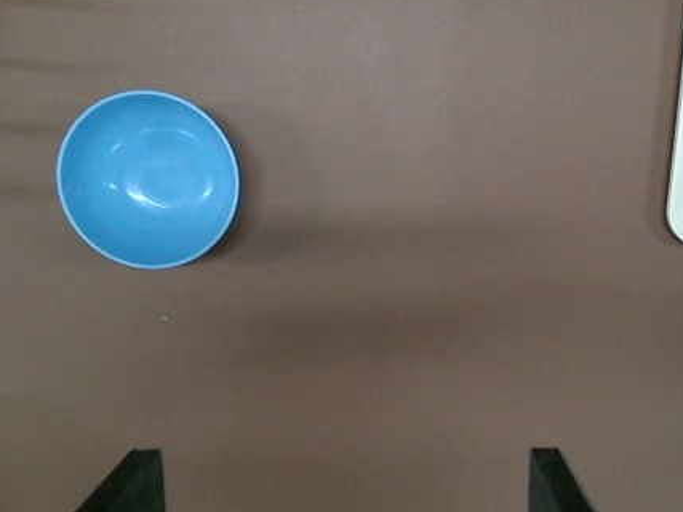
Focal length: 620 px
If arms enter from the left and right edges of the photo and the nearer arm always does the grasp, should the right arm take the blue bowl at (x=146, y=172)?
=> No
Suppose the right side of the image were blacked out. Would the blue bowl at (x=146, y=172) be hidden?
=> No
